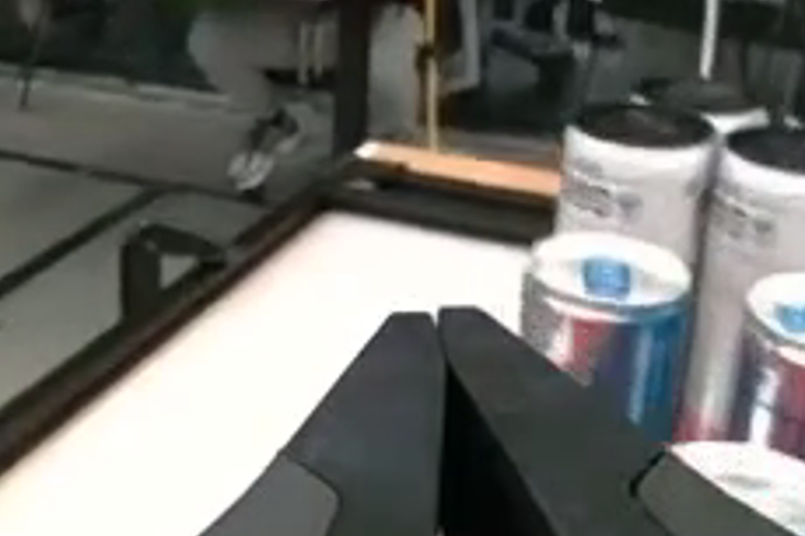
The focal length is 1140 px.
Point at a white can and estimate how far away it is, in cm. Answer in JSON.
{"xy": [638, 152], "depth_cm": 42.8}
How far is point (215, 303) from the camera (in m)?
0.746
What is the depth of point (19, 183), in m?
3.456
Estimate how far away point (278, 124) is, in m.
3.489
